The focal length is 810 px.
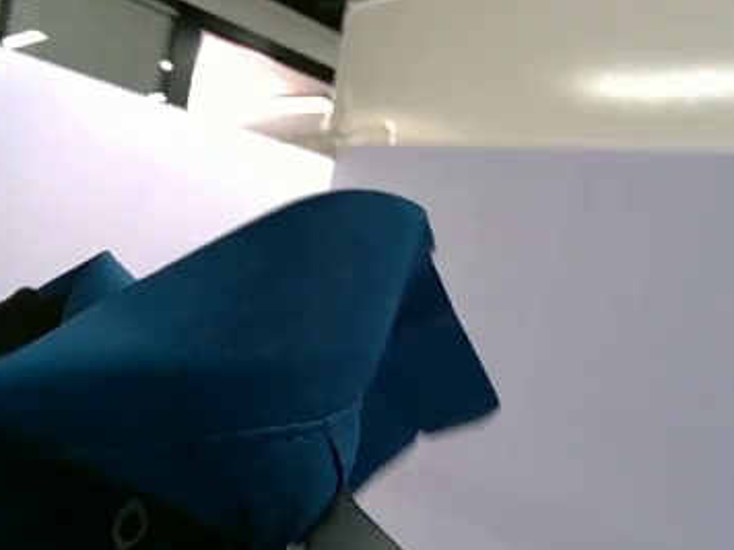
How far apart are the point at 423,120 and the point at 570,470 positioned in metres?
0.425

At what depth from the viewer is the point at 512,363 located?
2.748ft

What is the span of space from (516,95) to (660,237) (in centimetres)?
22.5

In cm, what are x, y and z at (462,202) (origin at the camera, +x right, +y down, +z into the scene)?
(10.2, -7.6, 89.2)

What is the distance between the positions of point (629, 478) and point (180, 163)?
0.598 meters

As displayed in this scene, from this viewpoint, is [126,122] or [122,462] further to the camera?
[126,122]

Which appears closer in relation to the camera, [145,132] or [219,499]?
[219,499]

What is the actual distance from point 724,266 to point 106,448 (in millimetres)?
721

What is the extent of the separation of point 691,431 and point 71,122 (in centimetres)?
70.1

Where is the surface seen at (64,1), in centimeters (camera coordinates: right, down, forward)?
(-109.5, -98.8, 295.7)

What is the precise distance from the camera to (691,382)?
73.8 centimetres

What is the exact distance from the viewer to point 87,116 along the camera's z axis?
2.910ft

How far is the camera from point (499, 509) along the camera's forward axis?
0.826 metres

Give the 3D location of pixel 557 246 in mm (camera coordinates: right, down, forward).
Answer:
(189, -27, 826)

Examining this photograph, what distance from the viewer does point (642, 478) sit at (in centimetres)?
75.1

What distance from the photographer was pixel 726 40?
2.510 feet

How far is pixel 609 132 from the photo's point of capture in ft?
2.692

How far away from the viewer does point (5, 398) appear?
10.8cm

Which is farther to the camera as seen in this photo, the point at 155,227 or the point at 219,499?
the point at 155,227

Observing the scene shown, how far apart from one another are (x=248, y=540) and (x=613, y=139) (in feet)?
2.578

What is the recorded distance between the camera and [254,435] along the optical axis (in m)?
0.111
